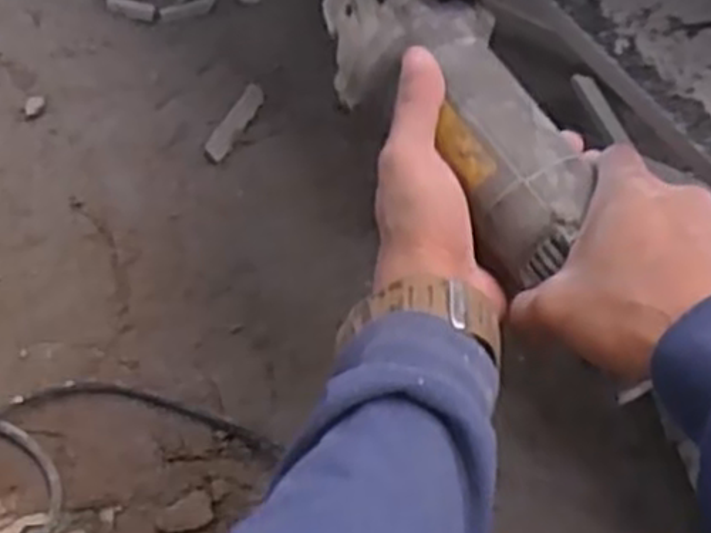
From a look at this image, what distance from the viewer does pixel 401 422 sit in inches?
13.96

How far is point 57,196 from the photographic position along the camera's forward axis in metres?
0.73

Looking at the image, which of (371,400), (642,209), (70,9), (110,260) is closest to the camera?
(371,400)

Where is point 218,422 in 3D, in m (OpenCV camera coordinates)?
(-0.096, 0.109, 0.682)

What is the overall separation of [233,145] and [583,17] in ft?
1.05

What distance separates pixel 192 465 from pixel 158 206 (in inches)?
7.56

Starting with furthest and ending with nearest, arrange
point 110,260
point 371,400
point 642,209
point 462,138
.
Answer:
point 110,260 > point 462,138 > point 642,209 > point 371,400

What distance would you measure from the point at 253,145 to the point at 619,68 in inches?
13.06

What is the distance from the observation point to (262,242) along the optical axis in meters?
0.72

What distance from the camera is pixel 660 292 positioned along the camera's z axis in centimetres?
37.3

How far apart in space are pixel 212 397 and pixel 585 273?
1.160 feet

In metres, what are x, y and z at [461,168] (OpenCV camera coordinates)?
(0.048, -0.044, 0.454)

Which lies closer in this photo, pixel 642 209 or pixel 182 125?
pixel 642 209

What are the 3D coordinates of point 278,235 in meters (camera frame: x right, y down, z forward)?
(-0.057, -0.023, 0.730)

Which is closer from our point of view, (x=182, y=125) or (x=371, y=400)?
(x=371, y=400)

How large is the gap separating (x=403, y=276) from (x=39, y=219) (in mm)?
400

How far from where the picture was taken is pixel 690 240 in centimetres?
39.0

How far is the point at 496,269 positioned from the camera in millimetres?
457

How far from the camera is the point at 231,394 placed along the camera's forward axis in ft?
2.25

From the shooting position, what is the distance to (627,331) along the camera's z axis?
375 mm

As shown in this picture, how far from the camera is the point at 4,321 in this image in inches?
27.60

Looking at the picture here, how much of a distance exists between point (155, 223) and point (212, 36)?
0.17 meters
